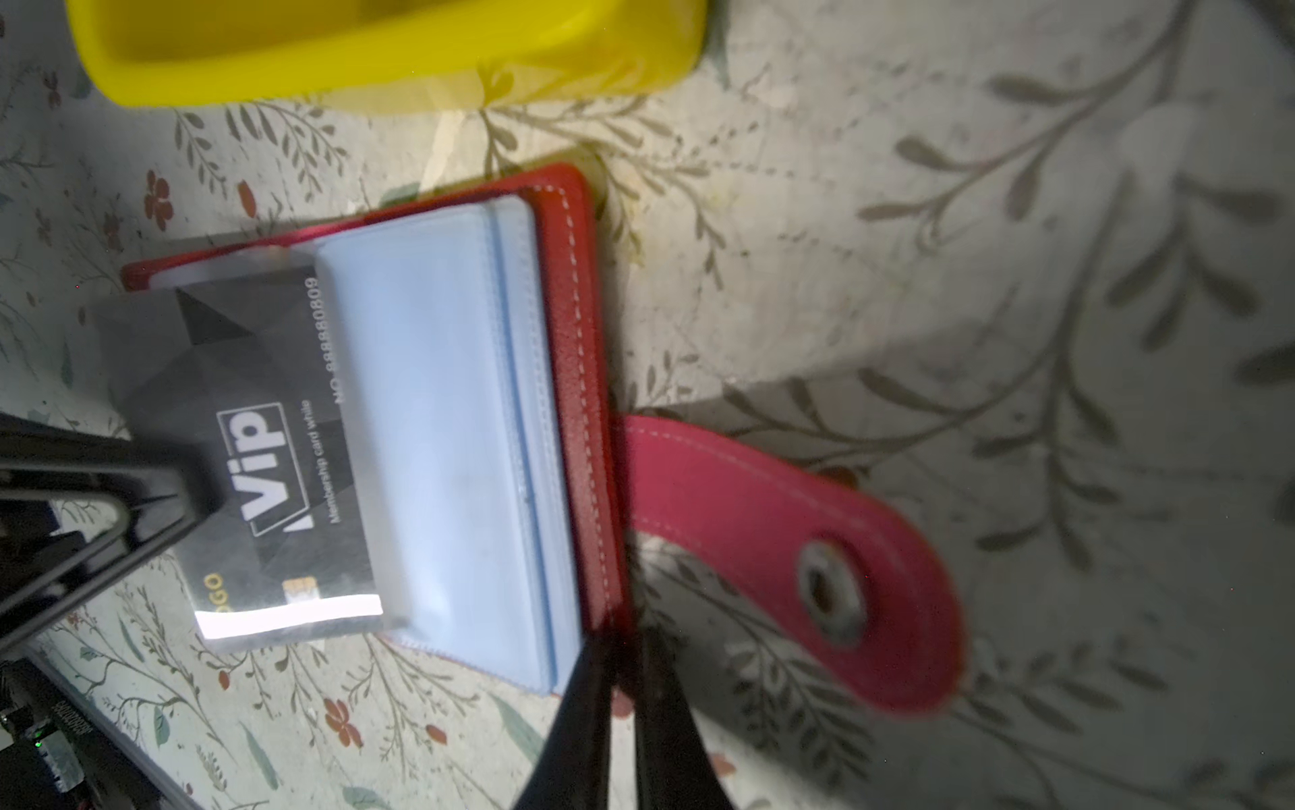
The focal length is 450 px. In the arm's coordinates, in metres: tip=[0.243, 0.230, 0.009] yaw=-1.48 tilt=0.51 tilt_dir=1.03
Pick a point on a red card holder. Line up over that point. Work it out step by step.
Red card holder: at (712, 496)
Spot straight below the gripper: (631, 657)
Error right in the image ≈ 0.016 m
Error up in the image ≈ 0.037 m
Image right, in the arm's axes = (cos(yaw), sin(yaw)) = (cos(-1.48), sin(-1.48)) = (0.091, -0.996)
Image up, in the arm's axes = (-sin(yaw), cos(yaw)) = (0.996, 0.091)
Move = error right × image right + error up × image up = 0.016 × (0.091, -0.996) + 0.037 × (0.996, 0.091) = (0.038, -0.013) m
New position = tip + move = (0.243, 0.230) + (0.038, -0.013) = (0.281, 0.217) m
Distance to move = √(0.038² + (-0.013)²) = 0.040 m
Lined up before the move (within 0.02 m)? 0.040 ≥ 0.02, so no
